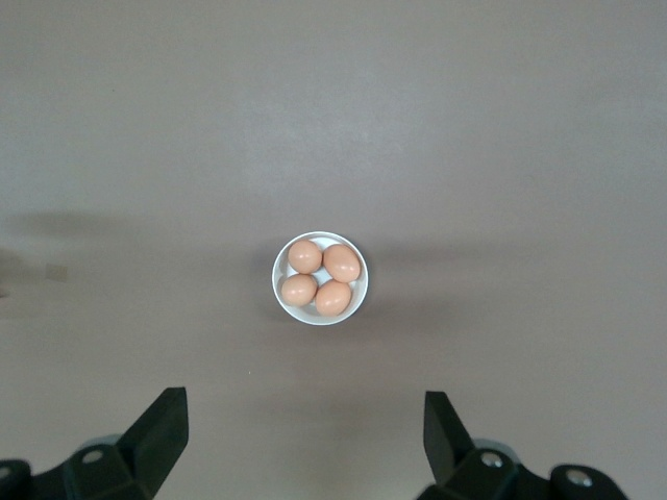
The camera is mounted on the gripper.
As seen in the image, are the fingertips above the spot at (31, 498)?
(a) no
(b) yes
b
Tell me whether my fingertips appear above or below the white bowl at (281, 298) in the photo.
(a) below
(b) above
a
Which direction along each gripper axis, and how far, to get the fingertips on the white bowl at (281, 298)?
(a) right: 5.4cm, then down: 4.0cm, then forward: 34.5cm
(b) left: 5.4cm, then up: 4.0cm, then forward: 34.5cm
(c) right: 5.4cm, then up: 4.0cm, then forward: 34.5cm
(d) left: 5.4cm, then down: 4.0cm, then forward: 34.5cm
d
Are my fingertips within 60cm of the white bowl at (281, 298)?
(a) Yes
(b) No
a
